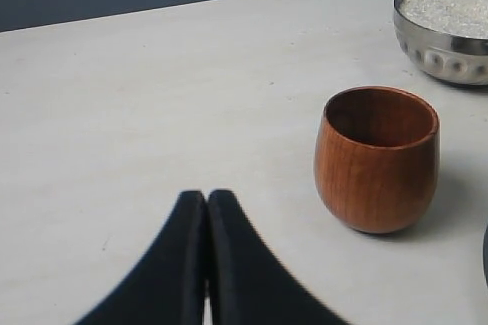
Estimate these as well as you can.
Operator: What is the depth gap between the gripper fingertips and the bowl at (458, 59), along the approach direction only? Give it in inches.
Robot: Estimated 11.6 inches.
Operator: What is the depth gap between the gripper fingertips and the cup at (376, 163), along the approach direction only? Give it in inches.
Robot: Estimated 5.9 inches.
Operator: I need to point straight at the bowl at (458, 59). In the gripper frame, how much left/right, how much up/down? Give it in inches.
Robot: It's 8.3 inches right and 1.7 inches down.
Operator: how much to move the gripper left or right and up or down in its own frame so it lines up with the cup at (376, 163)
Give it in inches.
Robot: Go 3.9 inches right and 2.5 inches down.
